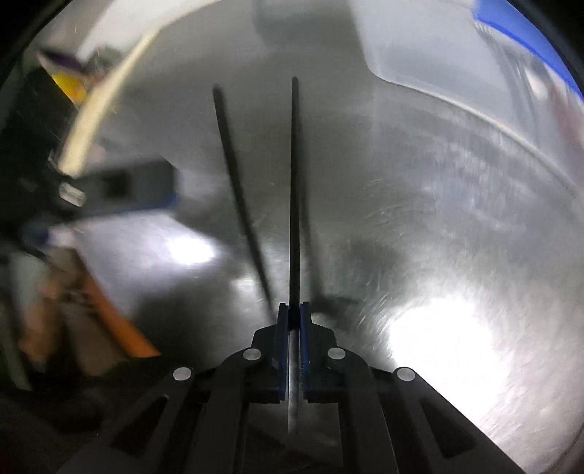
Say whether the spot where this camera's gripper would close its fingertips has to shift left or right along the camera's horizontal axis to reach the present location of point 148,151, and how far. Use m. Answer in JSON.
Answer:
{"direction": "left", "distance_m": 0.186}

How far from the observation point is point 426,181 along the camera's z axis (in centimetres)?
14.2

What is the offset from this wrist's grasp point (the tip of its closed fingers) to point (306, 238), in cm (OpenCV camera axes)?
(1.2, -4.6, 4.6)

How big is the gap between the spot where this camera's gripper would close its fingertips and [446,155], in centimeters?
16.5

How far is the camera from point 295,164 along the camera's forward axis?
0.17m

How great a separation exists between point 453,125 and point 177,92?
306 mm

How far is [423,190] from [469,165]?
51 mm

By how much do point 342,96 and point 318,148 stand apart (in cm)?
5.5

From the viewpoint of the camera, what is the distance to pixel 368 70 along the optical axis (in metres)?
0.14

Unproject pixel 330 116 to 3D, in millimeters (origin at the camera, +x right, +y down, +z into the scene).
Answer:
(33, -112, 162)

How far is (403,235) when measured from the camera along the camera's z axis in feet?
0.50

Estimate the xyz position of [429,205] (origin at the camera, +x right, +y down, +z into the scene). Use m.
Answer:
(0.104, -0.034, 0.143)

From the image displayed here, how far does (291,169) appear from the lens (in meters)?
0.17

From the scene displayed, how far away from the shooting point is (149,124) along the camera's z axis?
0.23 meters

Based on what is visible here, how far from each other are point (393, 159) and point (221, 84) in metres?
0.20

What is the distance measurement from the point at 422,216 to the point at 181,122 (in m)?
0.26

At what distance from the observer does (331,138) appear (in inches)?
6.47

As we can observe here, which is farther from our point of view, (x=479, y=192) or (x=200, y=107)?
(x=200, y=107)

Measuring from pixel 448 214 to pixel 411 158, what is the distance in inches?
2.02

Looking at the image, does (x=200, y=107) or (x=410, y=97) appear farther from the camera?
(x=200, y=107)

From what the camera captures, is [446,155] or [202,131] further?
[202,131]

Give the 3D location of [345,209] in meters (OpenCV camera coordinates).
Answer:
(0.042, -0.031, 0.165)

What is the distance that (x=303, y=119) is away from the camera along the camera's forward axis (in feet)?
0.55

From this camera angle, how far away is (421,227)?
14.6 centimetres
